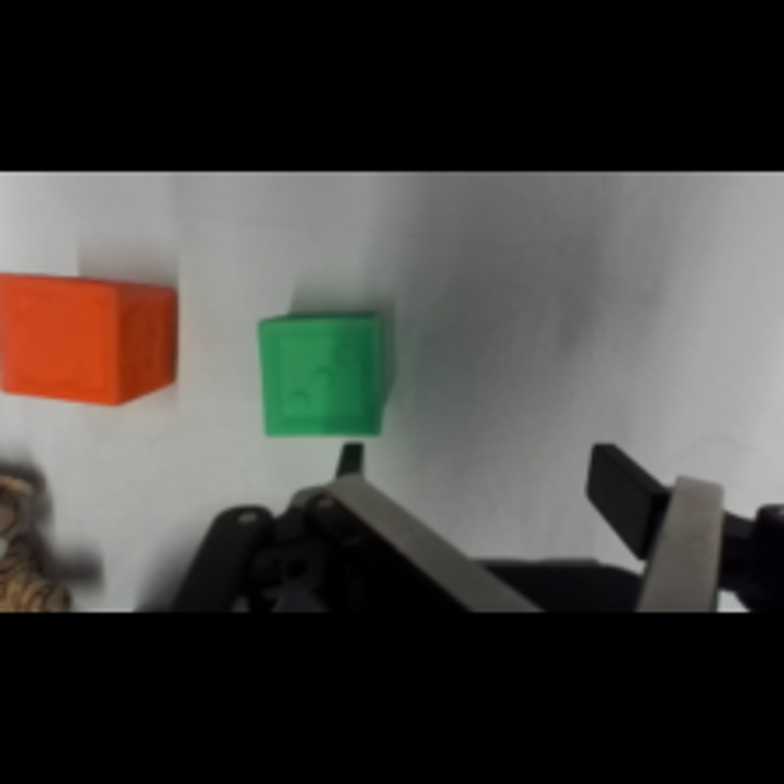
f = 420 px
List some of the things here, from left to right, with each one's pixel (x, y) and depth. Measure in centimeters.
1. brown woven figurine: [22, 589], 23.0 cm
2. orange cube: [75, 341], 18.5 cm
3. green cube: [320, 376], 18.4 cm

